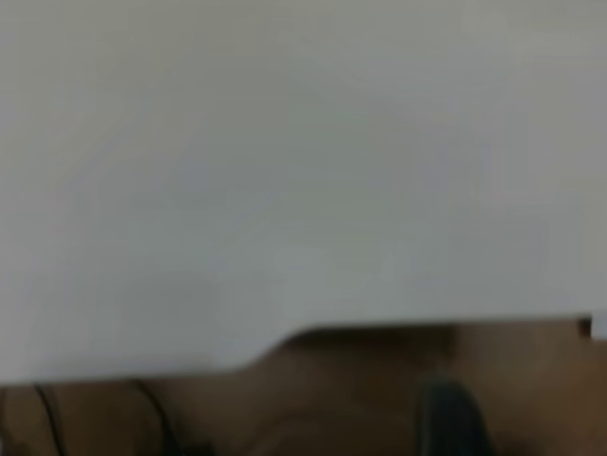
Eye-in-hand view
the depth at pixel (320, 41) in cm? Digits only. 48.3
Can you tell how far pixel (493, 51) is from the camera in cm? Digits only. 50.0
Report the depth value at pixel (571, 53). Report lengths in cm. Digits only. 50.9
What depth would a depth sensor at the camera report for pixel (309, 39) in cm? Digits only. 48.2
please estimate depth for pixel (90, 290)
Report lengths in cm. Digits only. 44.0
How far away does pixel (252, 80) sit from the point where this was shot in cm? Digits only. 47.3
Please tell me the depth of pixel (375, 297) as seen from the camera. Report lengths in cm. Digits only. 46.6
